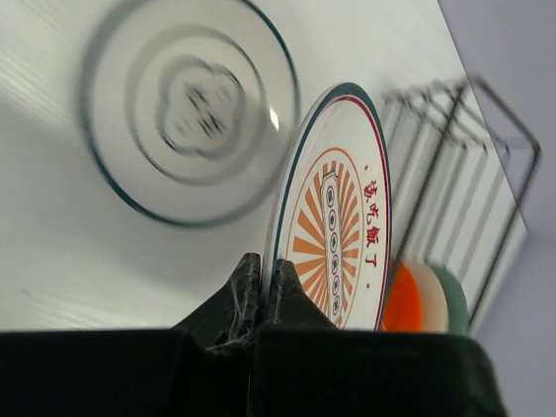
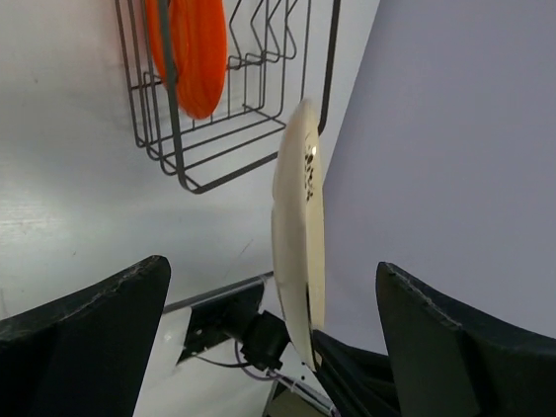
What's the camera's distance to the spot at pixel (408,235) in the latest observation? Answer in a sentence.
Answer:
The scene depth at the spot at pixel (408,235) in the latest observation is 79.4 centimetres.
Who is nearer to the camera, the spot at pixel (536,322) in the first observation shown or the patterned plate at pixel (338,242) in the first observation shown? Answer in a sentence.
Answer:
Between the spot at pixel (536,322) in the first observation shown and the patterned plate at pixel (338,242) in the first observation shown, the lens is nearest to the patterned plate at pixel (338,242) in the first observation shown.
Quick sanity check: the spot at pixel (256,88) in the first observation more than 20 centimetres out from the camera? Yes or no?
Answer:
yes
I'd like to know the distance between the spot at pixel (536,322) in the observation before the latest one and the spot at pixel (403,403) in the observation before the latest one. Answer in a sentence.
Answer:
As the crow flies, the spot at pixel (536,322) in the observation before the latest one to the spot at pixel (403,403) in the observation before the latest one is 102.1 centimetres.
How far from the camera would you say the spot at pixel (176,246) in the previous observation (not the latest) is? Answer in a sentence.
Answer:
From the look of it, the spot at pixel (176,246) in the previous observation (not the latest) is 34.0 centimetres from the camera.
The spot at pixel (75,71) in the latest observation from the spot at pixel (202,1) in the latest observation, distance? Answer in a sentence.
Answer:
distance from the spot at pixel (75,71) in the latest observation to the spot at pixel (202,1) in the latest observation is roughly 14.1 centimetres
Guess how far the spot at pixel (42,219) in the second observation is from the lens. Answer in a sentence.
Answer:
Relative to the camera, the spot at pixel (42,219) in the second observation sits at a depth of 37.1 centimetres.
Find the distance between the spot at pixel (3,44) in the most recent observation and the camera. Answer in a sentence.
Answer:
The photo places the spot at pixel (3,44) in the most recent observation at a depth of 29.9 centimetres.
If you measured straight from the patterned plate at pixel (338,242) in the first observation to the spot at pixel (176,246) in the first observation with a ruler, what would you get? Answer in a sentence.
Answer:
From the patterned plate at pixel (338,242) in the first observation to the spot at pixel (176,246) in the first observation it is 18.2 centimetres.
